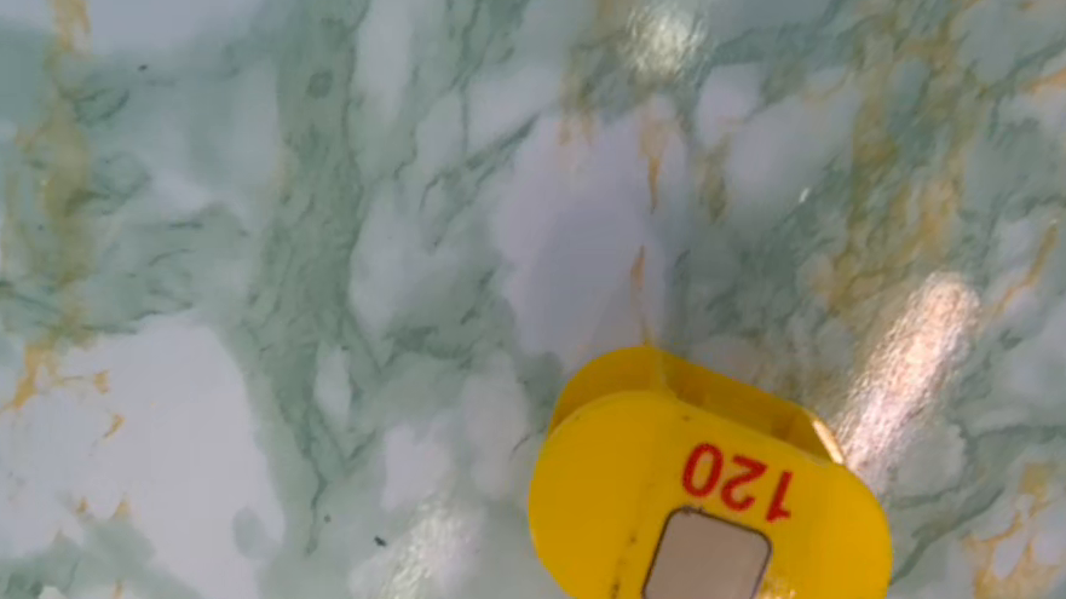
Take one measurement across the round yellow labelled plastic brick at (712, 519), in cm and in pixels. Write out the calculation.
True size ≈ 6.2 cm
Edge pixels: (539, 455), (887, 584)
Apparent size = √((887 - 539)² + (584 - 455)²) = 371 px
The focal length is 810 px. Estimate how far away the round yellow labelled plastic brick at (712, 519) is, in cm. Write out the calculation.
Depth = focal length × true size / apparent size = 810 × 6.2 / 371 = 13.5 cm
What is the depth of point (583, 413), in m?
0.13
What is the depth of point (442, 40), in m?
0.15
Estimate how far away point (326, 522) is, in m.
0.17
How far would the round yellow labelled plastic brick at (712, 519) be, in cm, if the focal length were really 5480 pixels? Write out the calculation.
Depth = focal length × true size / apparent size = 5480 × 6.2 / 371 = 91.6 cm
